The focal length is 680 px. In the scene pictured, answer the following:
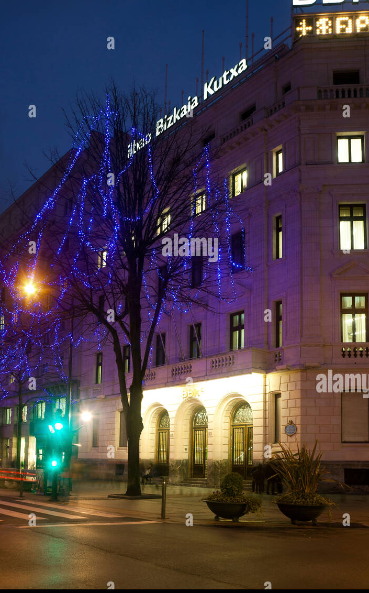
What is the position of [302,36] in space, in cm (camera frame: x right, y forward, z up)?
(563, 3226, 1242)

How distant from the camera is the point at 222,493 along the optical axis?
16497 mm

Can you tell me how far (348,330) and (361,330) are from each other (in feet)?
1.79

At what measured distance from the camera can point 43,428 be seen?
1201 inches

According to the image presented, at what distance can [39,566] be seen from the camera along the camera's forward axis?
31.7ft

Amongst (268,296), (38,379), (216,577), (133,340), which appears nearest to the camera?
(216,577)

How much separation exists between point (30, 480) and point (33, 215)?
36613mm

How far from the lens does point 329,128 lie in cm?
3081

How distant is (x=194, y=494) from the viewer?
1132 inches

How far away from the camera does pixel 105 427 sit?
45.0m

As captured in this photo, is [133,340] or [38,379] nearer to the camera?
[133,340]

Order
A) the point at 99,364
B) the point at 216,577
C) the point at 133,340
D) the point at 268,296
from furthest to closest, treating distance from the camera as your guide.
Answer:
the point at 99,364 > the point at 268,296 > the point at 133,340 > the point at 216,577

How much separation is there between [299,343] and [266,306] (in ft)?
10.6

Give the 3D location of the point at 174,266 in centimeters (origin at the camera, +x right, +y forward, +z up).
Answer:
(-40, 2759, 122)

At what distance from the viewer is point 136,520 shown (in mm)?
17027

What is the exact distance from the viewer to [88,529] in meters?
14.3

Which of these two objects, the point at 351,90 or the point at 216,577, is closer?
the point at 216,577

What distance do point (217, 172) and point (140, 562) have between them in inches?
1121

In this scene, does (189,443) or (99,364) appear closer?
(189,443)

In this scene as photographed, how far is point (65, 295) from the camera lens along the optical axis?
44.4 meters

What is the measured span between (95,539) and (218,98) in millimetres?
29648

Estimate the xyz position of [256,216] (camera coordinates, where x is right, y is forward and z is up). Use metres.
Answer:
(3.52, 33.23, 3.92)

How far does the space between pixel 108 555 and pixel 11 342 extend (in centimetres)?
4962
